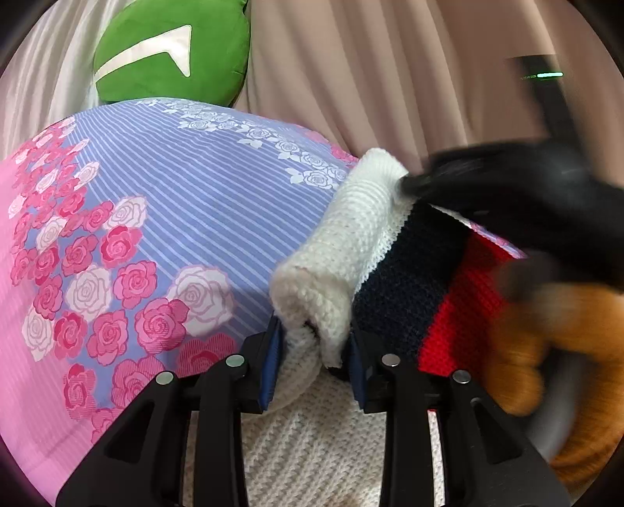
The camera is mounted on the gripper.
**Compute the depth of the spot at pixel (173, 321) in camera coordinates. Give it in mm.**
roughly 111 millimeters

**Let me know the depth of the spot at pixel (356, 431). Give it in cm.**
roughly 9.4 centimeters

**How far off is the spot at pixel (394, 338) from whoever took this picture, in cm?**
roughly 11.9 centimeters

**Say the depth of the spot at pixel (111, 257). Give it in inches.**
roughly 4.7 inches

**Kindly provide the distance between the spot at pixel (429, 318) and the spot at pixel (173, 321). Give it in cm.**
roughly 14.5 centimeters

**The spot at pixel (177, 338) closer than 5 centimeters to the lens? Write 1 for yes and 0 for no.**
0

